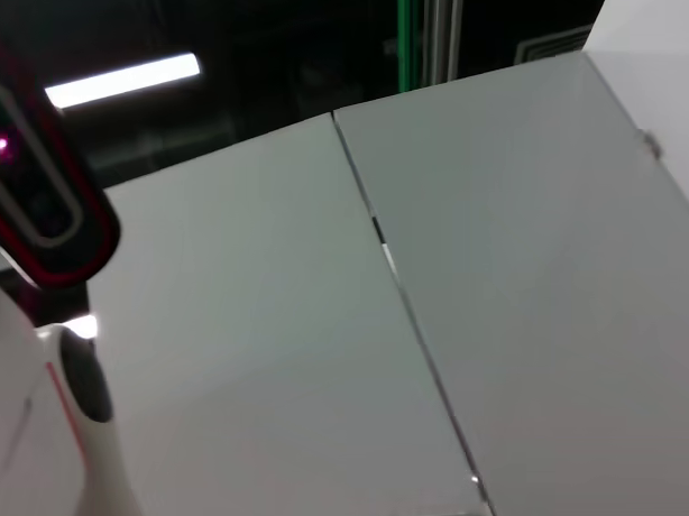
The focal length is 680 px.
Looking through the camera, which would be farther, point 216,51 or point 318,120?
point 216,51

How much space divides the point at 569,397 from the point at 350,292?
283 mm

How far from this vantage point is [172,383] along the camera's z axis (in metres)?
0.80

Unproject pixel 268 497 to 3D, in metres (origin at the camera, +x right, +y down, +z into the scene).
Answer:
(-0.082, 0.258, 0.738)

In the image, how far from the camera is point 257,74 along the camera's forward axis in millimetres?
2920

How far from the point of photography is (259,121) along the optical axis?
10.233ft

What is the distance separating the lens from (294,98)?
10.051 ft

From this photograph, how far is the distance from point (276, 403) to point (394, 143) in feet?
1.27

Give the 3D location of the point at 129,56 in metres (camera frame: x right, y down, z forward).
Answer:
(-0.860, -0.807, 2.746)

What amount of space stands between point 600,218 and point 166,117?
2.40 m

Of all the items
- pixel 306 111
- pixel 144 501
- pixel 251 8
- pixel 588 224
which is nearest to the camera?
pixel 144 501

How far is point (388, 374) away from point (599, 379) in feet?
0.81

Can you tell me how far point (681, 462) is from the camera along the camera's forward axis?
2.494ft

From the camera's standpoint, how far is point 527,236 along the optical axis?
2.889 feet

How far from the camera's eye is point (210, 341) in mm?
813

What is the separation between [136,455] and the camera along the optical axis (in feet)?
2.49

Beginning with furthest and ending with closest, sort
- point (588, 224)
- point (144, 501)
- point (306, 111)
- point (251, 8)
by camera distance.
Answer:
point (306, 111)
point (251, 8)
point (588, 224)
point (144, 501)

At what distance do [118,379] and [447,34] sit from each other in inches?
89.48

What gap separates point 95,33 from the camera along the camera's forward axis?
2627 millimetres

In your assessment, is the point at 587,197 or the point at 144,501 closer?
the point at 144,501

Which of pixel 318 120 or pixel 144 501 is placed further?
pixel 318 120

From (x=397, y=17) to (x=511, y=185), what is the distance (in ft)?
6.83

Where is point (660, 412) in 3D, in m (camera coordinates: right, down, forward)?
(0.363, 0.177, 0.787)
